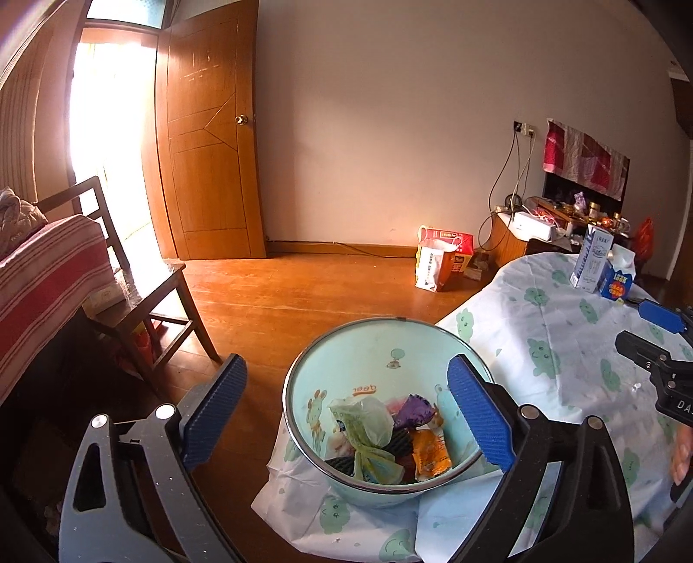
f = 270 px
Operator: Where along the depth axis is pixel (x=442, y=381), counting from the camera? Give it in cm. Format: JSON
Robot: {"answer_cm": 33.8}
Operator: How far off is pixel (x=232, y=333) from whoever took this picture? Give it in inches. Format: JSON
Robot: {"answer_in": 46.8}
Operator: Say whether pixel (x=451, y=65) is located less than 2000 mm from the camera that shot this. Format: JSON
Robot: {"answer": true}
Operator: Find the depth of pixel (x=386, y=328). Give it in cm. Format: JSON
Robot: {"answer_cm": 34.3}
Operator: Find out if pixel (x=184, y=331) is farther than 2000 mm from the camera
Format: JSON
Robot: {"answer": false}
